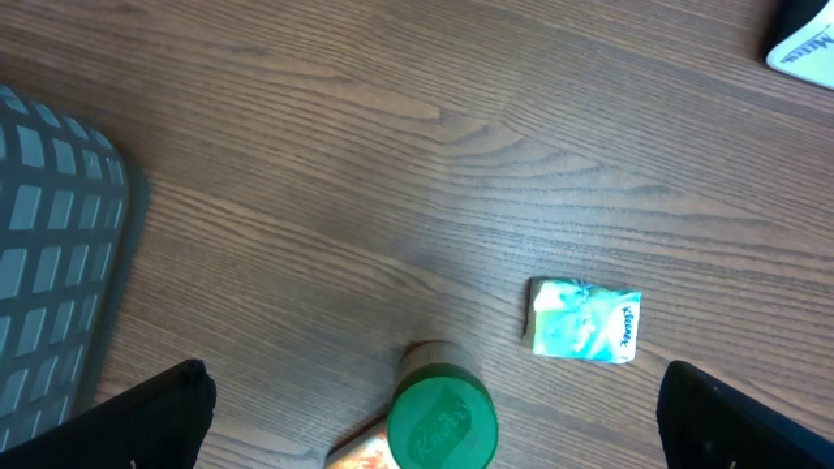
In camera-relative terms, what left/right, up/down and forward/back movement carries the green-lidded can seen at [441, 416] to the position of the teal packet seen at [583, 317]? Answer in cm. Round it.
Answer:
Right 10 centimetres, up 5 centimetres and forward 6 centimetres
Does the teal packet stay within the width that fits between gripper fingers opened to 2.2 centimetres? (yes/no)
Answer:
No
